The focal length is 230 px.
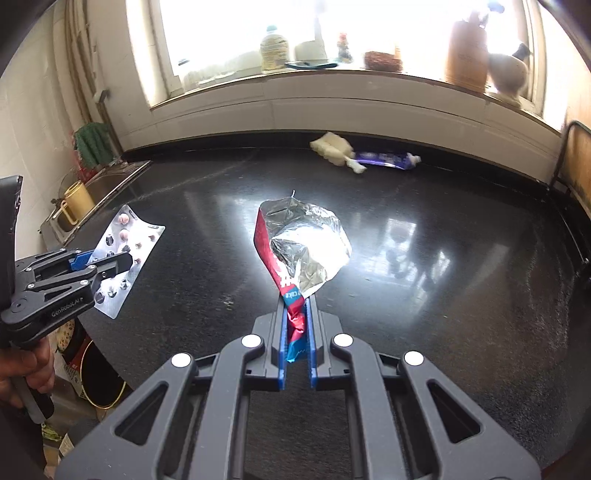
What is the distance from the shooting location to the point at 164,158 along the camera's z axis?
0.599 m

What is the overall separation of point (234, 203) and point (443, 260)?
31.0 centimetres

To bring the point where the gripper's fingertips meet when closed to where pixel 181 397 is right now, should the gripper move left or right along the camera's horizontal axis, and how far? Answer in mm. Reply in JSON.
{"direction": "left", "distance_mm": 34}

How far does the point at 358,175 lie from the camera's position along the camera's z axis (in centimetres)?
36.7

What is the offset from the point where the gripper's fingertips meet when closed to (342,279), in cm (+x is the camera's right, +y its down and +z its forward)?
(4.6, 0.2, 10.0)

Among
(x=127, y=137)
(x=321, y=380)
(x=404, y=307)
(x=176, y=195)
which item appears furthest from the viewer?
(x=127, y=137)

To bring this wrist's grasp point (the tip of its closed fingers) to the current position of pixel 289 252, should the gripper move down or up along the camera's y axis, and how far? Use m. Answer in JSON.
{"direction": "up", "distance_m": 0.031}

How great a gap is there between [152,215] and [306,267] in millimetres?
378

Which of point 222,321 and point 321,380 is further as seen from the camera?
point 222,321

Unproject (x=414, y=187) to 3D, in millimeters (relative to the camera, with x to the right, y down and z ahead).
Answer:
(195, -91, 331)

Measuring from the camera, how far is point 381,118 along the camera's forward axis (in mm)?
371

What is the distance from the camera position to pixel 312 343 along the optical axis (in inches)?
2.92

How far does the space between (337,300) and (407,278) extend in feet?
0.264

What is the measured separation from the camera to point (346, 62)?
338mm

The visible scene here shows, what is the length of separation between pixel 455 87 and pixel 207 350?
0.535m

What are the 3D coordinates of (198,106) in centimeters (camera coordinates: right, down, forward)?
(-26.3, -36.2, 48.7)

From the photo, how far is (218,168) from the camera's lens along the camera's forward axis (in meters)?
0.457

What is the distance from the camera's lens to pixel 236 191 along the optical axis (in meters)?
0.375

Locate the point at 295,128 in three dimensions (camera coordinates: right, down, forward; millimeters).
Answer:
(-3, -250, 458)

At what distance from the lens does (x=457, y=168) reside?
354mm

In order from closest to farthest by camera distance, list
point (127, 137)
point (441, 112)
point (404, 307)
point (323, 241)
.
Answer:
point (323, 241), point (404, 307), point (441, 112), point (127, 137)

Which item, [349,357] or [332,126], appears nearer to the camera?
[349,357]

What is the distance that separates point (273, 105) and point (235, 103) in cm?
10.3

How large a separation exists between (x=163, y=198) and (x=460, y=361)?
1.748 feet

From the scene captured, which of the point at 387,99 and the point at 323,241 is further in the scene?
the point at 387,99

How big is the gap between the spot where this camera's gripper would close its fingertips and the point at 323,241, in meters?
0.040

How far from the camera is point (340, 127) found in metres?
0.420
